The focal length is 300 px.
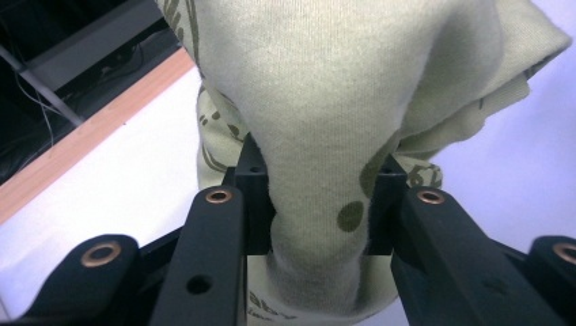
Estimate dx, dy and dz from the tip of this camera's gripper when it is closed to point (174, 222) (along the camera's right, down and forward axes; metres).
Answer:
(-0.097, 0.039, 0.113)

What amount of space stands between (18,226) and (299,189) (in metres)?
0.312

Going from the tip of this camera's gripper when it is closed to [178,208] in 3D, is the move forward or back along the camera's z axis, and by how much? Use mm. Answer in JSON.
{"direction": "forward", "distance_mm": 120}

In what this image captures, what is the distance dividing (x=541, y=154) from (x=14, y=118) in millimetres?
1851

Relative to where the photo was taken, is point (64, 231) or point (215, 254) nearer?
point (215, 254)

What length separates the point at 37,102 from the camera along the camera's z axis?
4.432 feet

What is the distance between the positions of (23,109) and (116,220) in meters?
1.570

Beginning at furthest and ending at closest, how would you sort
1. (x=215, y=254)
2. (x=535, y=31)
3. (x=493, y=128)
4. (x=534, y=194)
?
(x=493, y=128)
(x=534, y=194)
(x=535, y=31)
(x=215, y=254)

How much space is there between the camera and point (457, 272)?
0.051 meters

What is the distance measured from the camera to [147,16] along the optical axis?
5.057 feet

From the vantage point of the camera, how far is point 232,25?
0.063 metres

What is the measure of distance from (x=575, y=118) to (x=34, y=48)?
71.52 inches

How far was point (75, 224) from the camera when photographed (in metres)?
0.246

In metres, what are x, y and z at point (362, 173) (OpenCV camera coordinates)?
(0.017, 0.003, 0.068)

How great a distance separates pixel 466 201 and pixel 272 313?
14.8cm

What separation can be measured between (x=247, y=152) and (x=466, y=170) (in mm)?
170

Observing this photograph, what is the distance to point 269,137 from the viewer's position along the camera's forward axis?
0.220 ft

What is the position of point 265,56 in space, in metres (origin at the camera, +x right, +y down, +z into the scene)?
(-0.004, -0.022, 0.061)

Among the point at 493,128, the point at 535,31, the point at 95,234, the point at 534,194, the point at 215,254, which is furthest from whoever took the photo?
the point at 95,234

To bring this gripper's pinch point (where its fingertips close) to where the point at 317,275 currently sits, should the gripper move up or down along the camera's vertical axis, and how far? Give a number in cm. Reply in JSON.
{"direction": "down", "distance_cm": 2.4}

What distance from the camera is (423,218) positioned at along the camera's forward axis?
6.7cm

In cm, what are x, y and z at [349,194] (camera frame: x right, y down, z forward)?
(1.5, 0.8, 6.9)

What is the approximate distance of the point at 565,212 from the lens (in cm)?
16.7

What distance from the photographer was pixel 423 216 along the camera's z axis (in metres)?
0.068

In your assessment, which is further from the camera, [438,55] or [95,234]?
[95,234]

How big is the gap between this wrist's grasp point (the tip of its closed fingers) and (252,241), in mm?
37

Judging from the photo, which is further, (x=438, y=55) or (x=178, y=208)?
(x=178, y=208)
